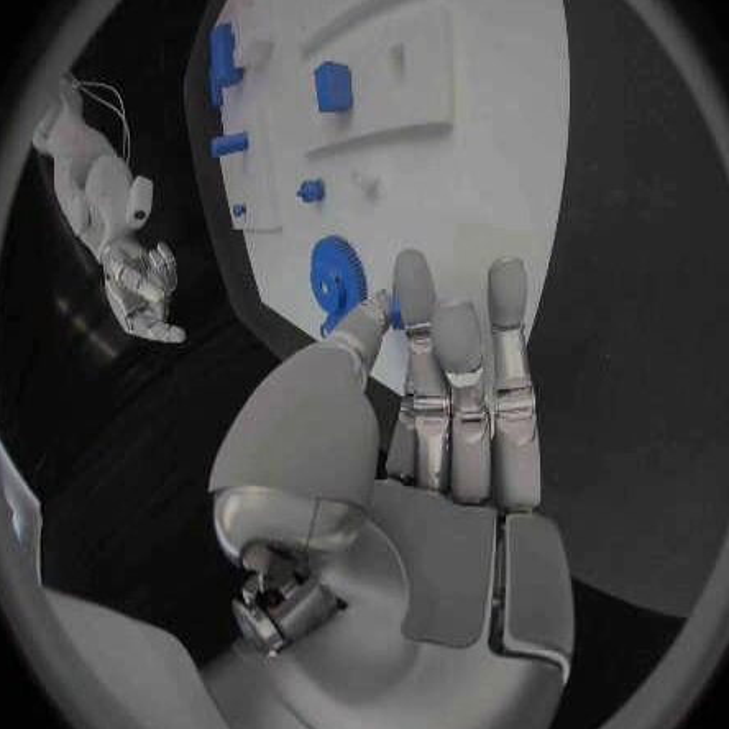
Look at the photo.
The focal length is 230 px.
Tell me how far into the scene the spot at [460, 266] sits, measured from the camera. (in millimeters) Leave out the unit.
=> 122
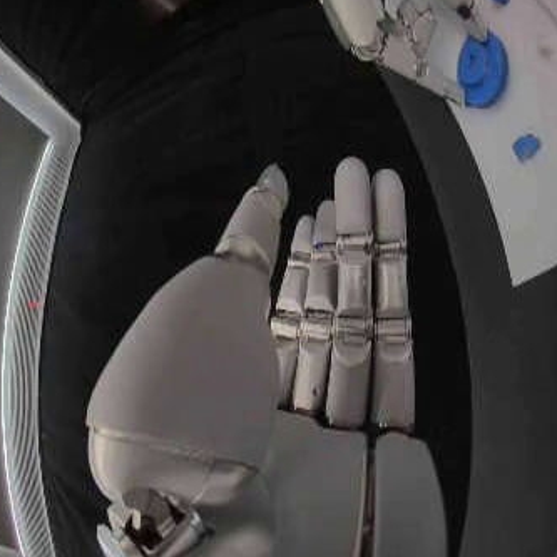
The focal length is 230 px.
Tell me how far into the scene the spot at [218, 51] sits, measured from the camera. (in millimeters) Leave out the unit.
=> 1004
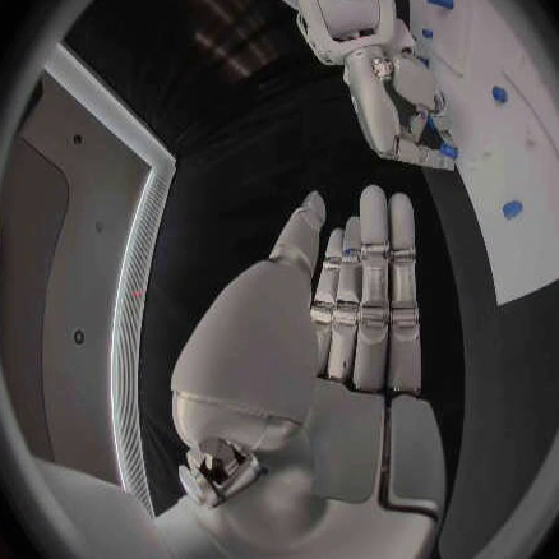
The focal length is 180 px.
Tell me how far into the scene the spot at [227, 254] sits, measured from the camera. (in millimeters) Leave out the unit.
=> 898
